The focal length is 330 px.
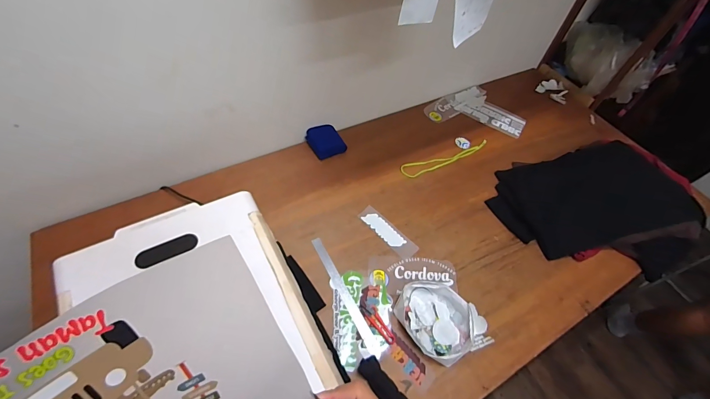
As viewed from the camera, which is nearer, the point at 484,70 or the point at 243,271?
the point at 243,271

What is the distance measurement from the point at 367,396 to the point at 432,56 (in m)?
1.116

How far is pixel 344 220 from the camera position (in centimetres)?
97.6

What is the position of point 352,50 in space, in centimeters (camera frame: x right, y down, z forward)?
(-0.9, -46.9, 102.1)

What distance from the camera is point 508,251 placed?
3.200ft

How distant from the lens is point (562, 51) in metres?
1.539

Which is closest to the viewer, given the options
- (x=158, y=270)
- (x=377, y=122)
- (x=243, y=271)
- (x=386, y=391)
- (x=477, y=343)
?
(x=158, y=270)

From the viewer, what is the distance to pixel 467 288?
34.91 inches

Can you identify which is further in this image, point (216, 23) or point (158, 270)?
point (216, 23)

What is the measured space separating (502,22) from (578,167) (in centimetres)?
62.7

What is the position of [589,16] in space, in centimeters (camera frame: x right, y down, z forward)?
(104.2, -81.4, 144.5)

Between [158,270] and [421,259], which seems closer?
[158,270]

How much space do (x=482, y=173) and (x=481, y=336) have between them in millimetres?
559

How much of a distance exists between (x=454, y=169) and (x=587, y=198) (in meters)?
0.433

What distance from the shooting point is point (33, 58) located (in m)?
0.605

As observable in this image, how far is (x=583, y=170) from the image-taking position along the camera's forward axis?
3.602 feet

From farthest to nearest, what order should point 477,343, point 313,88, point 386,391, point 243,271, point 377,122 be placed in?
point 377,122, point 313,88, point 477,343, point 386,391, point 243,271

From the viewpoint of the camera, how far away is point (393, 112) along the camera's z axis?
49.62 inches

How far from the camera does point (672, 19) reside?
1.156 m

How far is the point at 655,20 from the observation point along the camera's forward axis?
130.5 cm

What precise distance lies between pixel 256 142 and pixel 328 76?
1.049 feet

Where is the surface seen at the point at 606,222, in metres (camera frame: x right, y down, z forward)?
(0.794, 0.073, 1.027)

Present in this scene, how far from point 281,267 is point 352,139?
0.619 m
